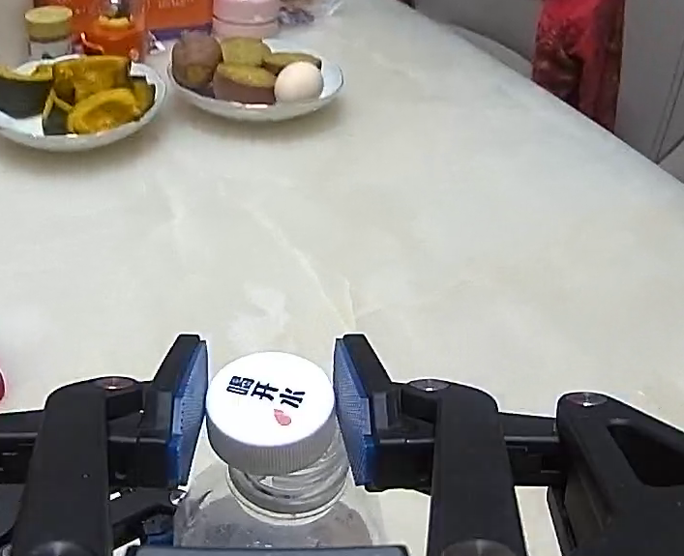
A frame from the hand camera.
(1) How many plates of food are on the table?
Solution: There are two plates of food on the table.
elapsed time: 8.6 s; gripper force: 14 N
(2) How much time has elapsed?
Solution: 8.6 s
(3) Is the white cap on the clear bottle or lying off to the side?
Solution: The white cap is sitting on top of the bottle's neck.
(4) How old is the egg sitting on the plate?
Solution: Can't tell from the photo.
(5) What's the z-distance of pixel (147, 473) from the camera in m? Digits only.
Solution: 0.098
